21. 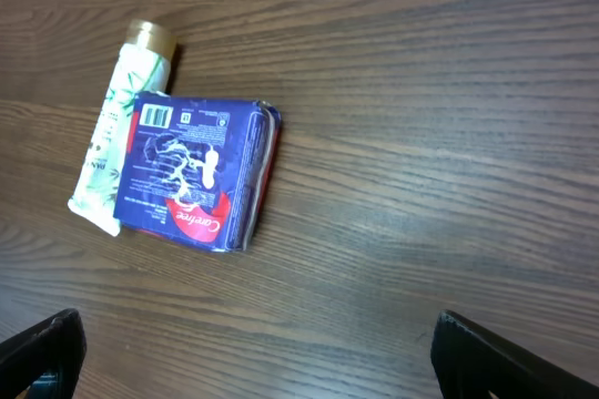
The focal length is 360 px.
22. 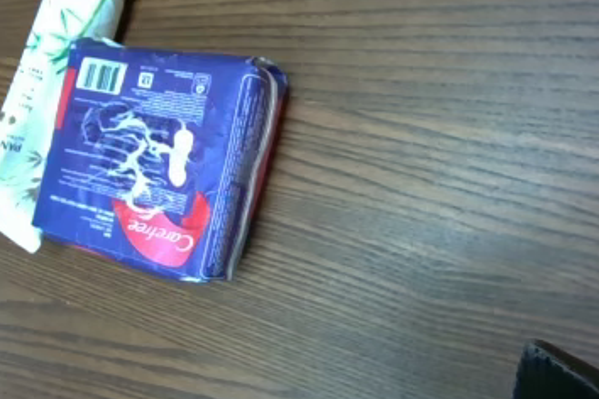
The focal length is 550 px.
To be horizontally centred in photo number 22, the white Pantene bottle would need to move right.
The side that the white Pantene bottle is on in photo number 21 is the left.
